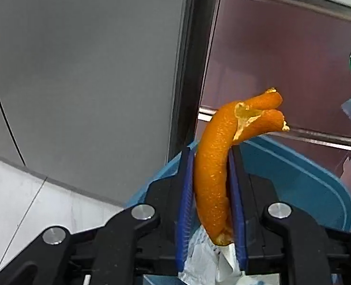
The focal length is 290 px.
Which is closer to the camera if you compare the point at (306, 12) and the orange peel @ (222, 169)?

The orange peel @ (222, 169).

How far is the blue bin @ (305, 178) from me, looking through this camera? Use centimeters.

32.6 centimeters.

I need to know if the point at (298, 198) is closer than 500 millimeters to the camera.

Yes.

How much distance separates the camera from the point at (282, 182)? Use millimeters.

348 millimeters.

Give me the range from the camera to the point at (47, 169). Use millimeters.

959 millimeters.

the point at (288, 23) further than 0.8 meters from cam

No.

